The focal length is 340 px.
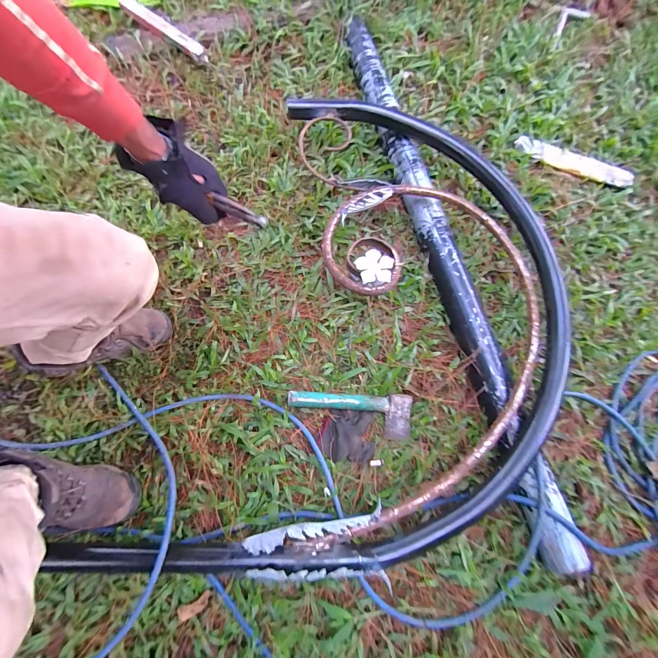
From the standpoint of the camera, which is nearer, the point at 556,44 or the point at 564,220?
the point at 564,220

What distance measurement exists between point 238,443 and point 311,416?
16.0cm

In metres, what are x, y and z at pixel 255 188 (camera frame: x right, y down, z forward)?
(-0.185, -0.358, 0.863)

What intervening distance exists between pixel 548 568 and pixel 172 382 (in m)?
0.820

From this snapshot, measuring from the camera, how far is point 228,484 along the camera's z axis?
668 millimetres

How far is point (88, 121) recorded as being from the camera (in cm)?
37.0

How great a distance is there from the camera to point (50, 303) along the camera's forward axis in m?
0.386

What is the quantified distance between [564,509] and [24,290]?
0.875 m

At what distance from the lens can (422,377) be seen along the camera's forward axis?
0.728m

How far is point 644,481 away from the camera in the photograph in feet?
2.230

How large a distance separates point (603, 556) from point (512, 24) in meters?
1.370

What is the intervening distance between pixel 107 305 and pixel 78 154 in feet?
2.290

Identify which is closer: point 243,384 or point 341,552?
point 341,552

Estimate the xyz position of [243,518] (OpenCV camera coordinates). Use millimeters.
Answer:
(-164, 364, 652)

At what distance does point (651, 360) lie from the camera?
29.65 inches

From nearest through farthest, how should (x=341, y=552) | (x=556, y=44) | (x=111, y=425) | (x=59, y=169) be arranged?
1. (x=341, y=552)
2. (x=111, y=425)
3. (x=59, y=169)
4. (x=556, y=44)

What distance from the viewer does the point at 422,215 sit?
2.619 ft

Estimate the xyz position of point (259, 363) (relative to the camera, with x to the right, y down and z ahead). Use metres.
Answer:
(-0.153, 0.075, 0.746)

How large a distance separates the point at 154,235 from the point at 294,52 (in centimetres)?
66.9

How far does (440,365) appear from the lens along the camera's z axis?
73.2 cm

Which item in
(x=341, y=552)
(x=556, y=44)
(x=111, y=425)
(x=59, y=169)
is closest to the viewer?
(x=341, y=552)

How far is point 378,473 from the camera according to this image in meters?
0.684

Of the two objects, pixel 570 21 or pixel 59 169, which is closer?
pixel 59 169
